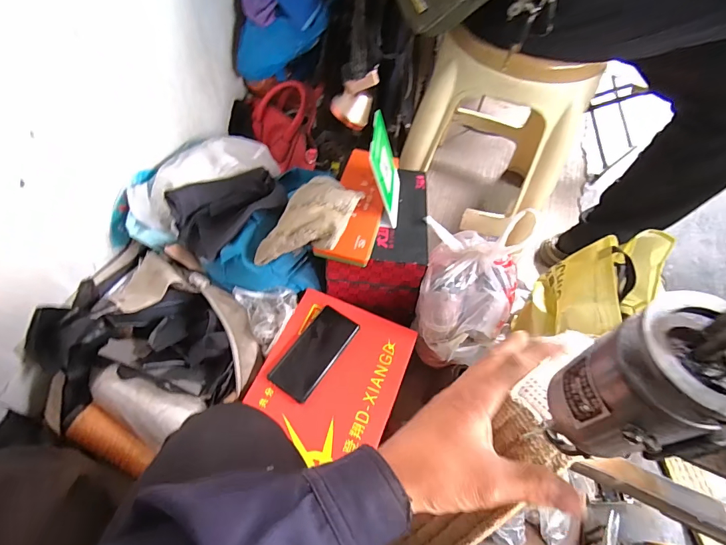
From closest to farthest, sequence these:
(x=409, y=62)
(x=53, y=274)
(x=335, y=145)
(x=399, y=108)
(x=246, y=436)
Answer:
(x=246, y=436) < (x=53, y=274) < (x=409, y=62) < (x=399, y=108) < (x=335, y=145)

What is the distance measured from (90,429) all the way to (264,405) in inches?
9.35

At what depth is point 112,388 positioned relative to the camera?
1.866 feet

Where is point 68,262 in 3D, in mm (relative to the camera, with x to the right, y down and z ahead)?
(-451, -15, 605)

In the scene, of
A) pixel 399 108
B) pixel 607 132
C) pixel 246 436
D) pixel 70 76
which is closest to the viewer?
pixel 246 436

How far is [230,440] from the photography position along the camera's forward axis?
308 mm

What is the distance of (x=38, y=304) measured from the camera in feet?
1.898

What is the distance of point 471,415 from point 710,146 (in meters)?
0.611

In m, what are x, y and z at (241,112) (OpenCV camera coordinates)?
(-0.271, -0.355, 0.877)

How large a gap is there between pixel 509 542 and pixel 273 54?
0.902m

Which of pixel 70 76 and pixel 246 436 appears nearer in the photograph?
pixel 246 436

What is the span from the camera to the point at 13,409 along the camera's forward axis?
590 mm

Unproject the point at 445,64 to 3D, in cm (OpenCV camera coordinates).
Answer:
(13.7, -34.5, 65.2)

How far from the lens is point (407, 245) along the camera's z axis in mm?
653

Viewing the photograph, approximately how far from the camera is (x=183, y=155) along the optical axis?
2.337 ft

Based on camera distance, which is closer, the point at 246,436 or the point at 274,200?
the point at 246,436

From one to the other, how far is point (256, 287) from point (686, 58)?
753 millimetres

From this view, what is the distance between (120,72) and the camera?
590 millimetres

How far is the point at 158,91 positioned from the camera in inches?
26.30

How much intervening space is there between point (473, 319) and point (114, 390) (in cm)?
55.4

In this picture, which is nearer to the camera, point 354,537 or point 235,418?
point 354,537

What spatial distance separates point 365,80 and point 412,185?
0.641 feet

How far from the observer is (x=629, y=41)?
0.522 metres
